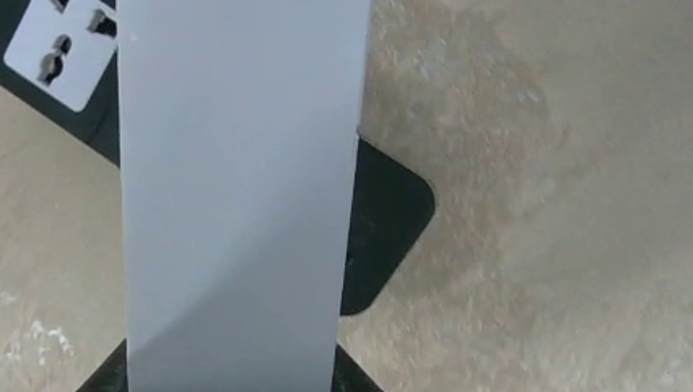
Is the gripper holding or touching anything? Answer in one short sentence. It seems to be holding a long, pale grey object with a smooth, flat face.
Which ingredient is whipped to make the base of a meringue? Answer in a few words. Egg whites
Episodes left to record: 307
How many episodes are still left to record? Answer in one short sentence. There are 307 episodes left to record.
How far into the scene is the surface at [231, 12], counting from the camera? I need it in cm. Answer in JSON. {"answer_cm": 8.5}
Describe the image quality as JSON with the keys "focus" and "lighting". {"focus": "slightly soft", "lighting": "daylight-like, with a shadow across the pale object"}
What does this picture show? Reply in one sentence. A long, pale grey object fills much of the view in front of a black power strip with a light socket panel, which lies on a mottled beige surface.
